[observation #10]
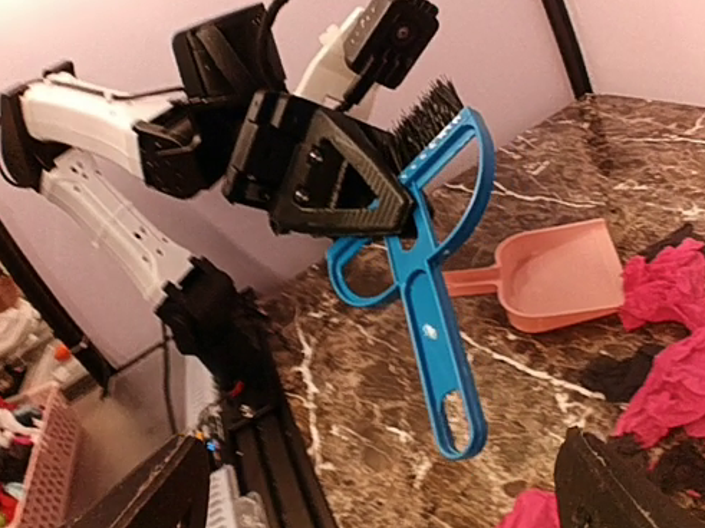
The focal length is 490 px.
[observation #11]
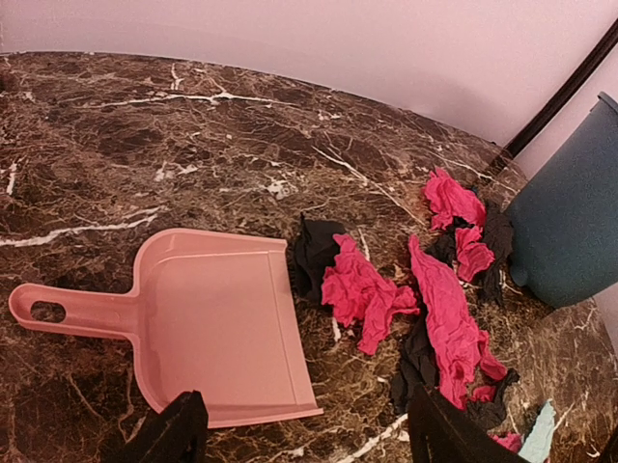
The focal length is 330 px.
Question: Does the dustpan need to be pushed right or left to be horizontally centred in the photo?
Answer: right

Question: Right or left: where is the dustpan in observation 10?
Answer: right

